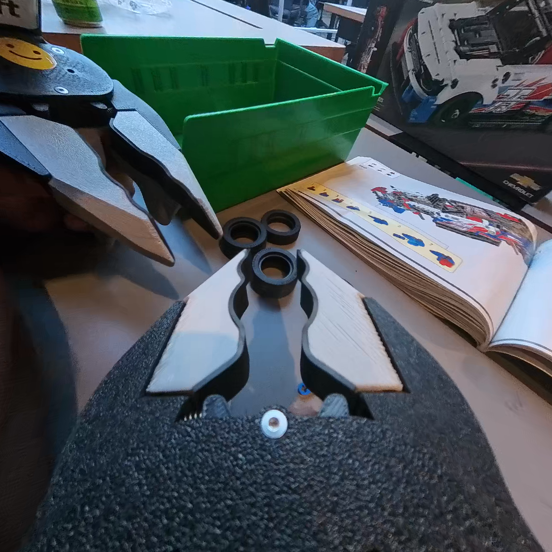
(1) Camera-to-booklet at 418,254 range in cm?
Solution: 22.0 cm.
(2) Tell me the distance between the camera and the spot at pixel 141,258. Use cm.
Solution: 21.1 cm.
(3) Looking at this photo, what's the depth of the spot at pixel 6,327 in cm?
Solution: 16.1 cm.
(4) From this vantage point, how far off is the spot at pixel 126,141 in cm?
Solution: 14.0 cm.
